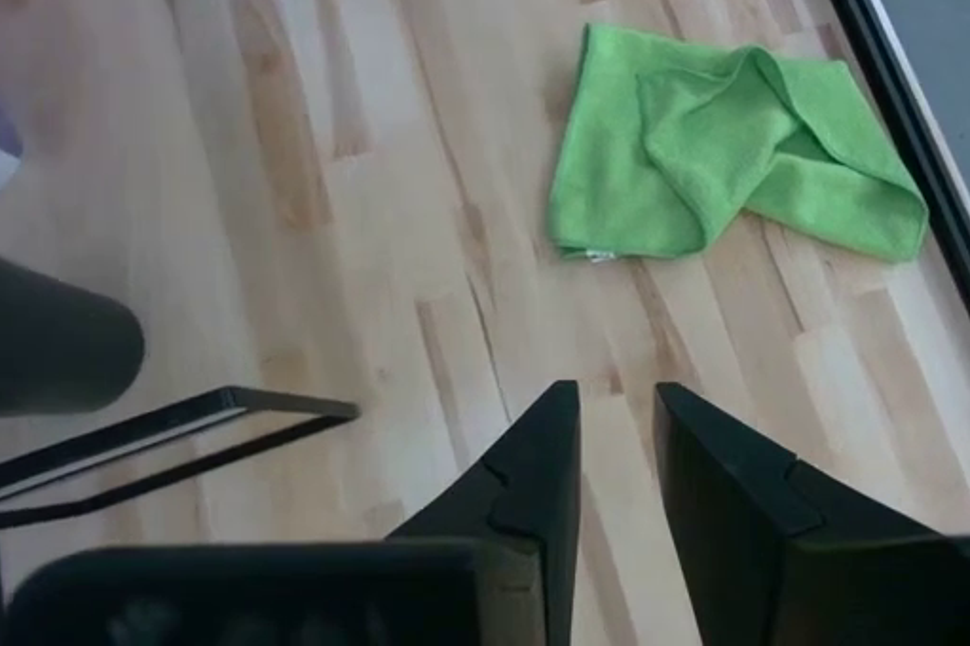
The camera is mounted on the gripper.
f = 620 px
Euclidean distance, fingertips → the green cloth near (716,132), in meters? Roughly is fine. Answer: approx. 0.41 meters
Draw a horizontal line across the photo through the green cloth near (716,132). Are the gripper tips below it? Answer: yes
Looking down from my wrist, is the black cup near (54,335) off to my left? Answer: yes
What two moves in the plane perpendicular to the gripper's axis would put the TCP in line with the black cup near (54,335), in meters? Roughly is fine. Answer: 0.22 meters to the left, 0.04 meters down
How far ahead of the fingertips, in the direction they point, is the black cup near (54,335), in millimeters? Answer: approx. 133 millimeters
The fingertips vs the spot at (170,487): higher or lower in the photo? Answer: higher
